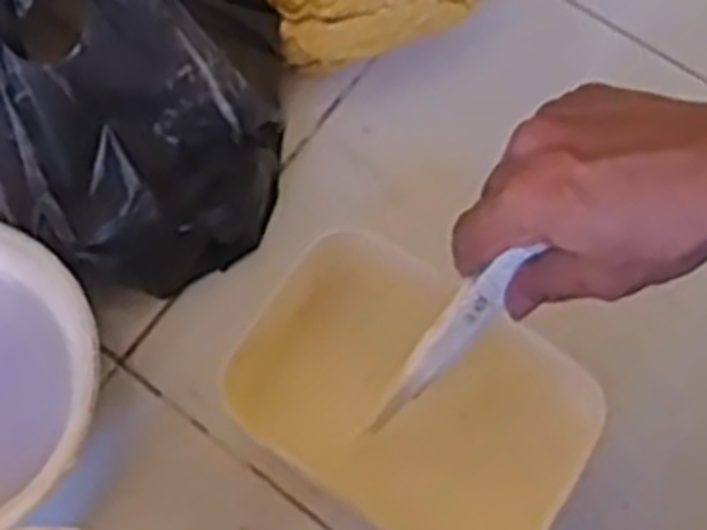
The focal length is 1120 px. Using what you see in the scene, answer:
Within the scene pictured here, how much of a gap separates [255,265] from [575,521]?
0.260 metres

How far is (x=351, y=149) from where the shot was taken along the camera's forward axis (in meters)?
0.772

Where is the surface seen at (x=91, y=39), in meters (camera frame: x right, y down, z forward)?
(-0.141, -0.121, 0.589)

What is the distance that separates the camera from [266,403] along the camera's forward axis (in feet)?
2.114

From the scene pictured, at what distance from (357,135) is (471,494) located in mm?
258

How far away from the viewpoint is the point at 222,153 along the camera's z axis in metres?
0.705

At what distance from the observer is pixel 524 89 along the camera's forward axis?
0.764 m

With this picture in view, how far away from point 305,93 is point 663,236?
414mm

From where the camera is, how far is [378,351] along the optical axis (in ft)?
2.308

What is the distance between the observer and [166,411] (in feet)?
2.395

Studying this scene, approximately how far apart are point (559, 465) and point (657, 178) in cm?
26.5

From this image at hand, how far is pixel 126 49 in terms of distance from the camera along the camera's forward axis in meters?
0.600

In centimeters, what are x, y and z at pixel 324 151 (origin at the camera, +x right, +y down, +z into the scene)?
(-2.0, -8.0, 77.3)

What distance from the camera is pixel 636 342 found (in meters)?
0.730

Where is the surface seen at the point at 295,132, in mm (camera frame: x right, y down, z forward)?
(-42, -97, 801)

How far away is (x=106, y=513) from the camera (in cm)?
70.8
